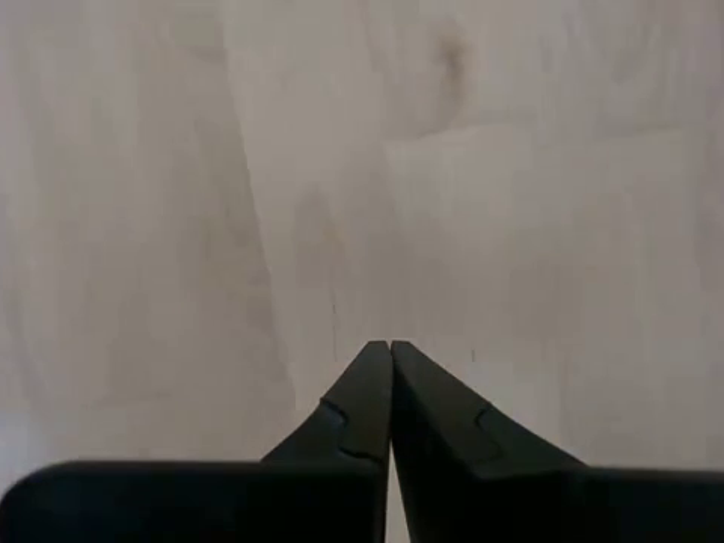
Which is nearer to the camera, would you say: point column 394, row 42 or point column 230, row 414? Answer in a sentence.
Point column 394, row 42 is the nearer one.
distance camera point column 106, row 338
Tell me briefly.
Roughly 18.7 centimeters from the viewpoint.
Estimate the camera's range to point column 8, row 309. Answer in a sentence.
Point column 8, row 309 sits about 19.1 centimeters away.
How far off is point column 650, row 273 from whoever took this picture? Answer in a sentence.
Its depth is about 16.5 centimeters.
Checking: how far is point column 230, row 414 from point column 495, row 219? Tell me briefly.
About 12.3 centimeters, straight-line.
Point column 540, row 278 closer than 8 centimeters to the lens? Yes or no?
No
how far apart point column 650, row 273 and point column 8, row 309
Tell me briefly.
About 24.3 centimeters apart.
